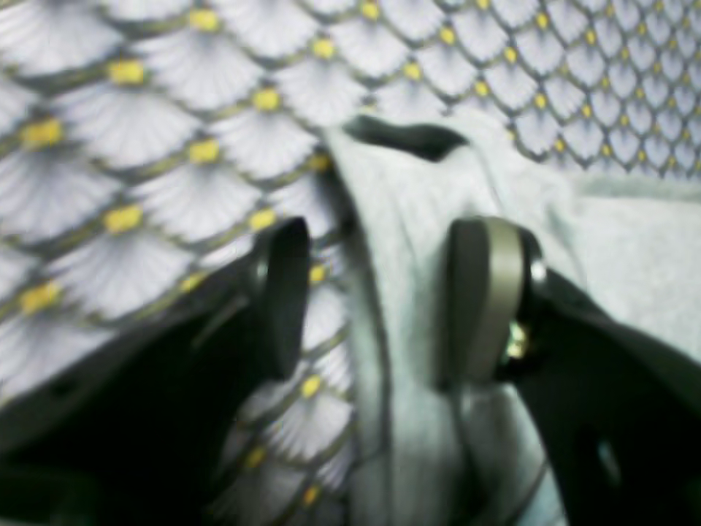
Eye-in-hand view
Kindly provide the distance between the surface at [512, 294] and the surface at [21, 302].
Approximately 12.1 cm.
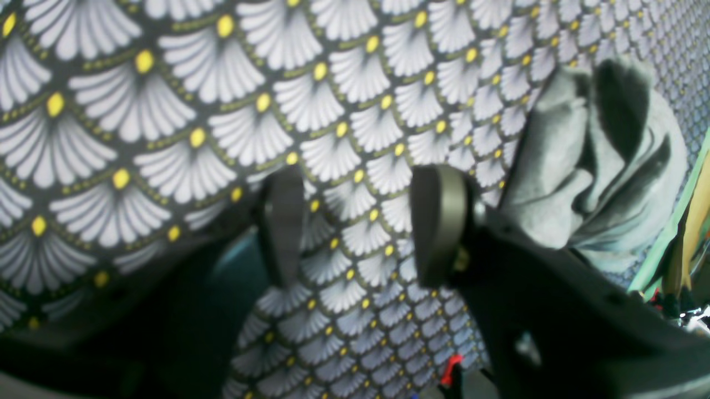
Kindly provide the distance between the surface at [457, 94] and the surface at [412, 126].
Approximately 3.5 cm.
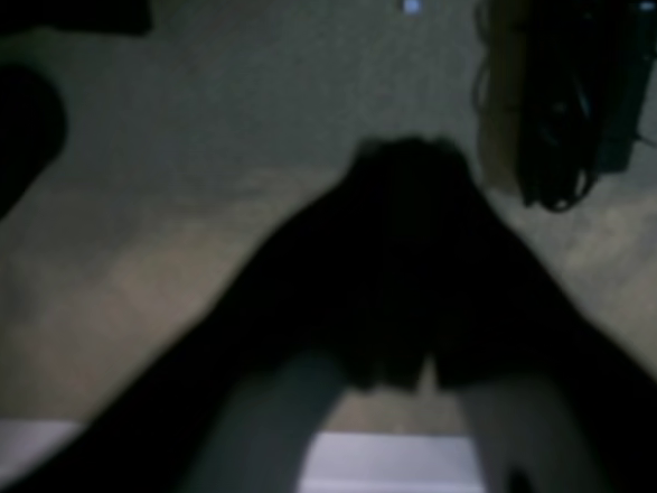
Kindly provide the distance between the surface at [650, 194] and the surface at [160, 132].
Approximately 37.7 cm.
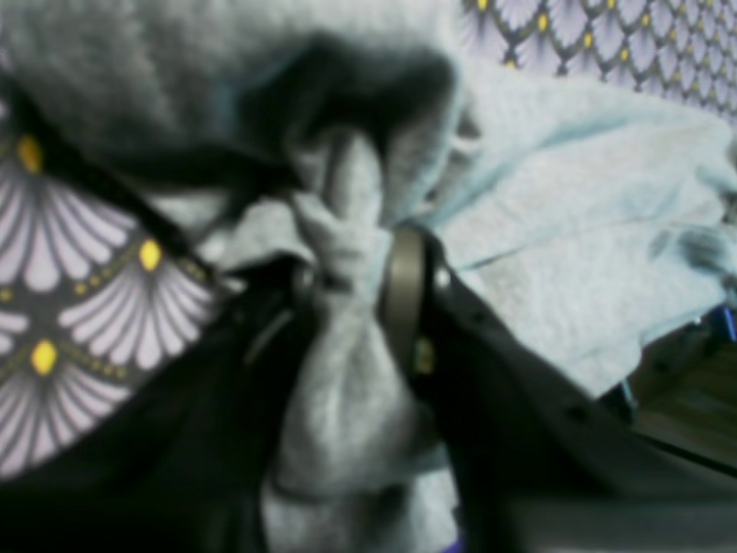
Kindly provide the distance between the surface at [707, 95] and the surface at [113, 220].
Approximately 34.1 cm.
